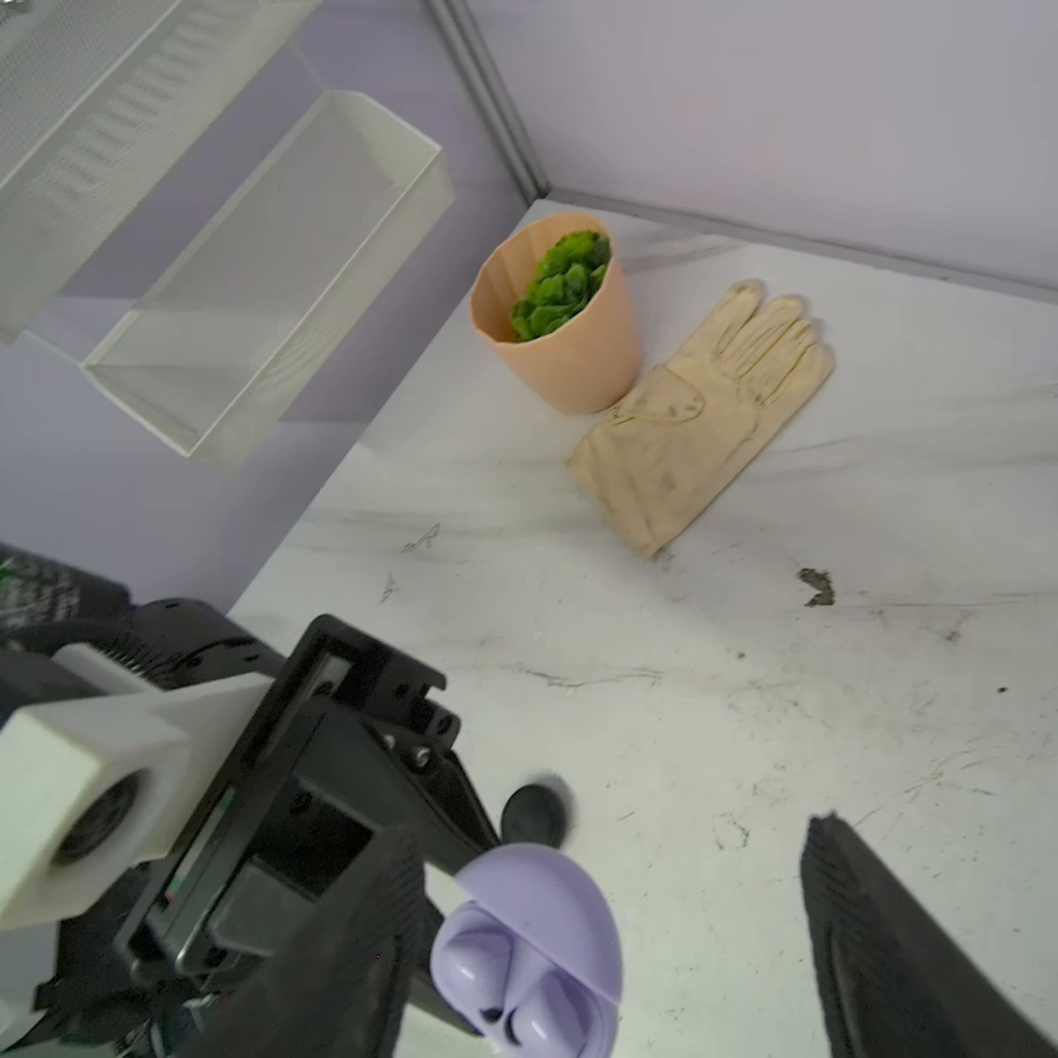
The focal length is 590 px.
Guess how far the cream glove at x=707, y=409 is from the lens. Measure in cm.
Roughly 52cm.

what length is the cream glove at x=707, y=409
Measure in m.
Roughly 0.24m.

